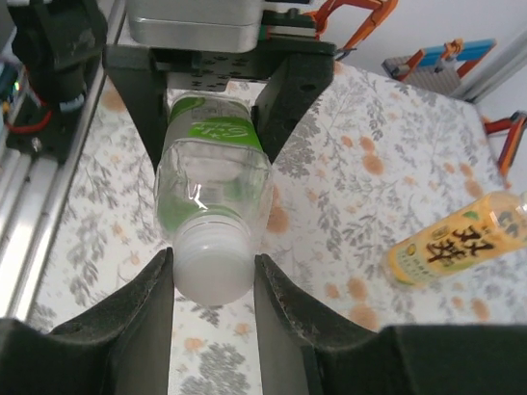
From where the picture was taken, the tall amber-yellow bottle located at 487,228 is about 37.6 cm away.
Compared with the fingertips, the white cap located at 213,251 sits off to the side by 0.1 cm to the left.
The lateral correction needed for the tall amber-yellow bottle is to the right.
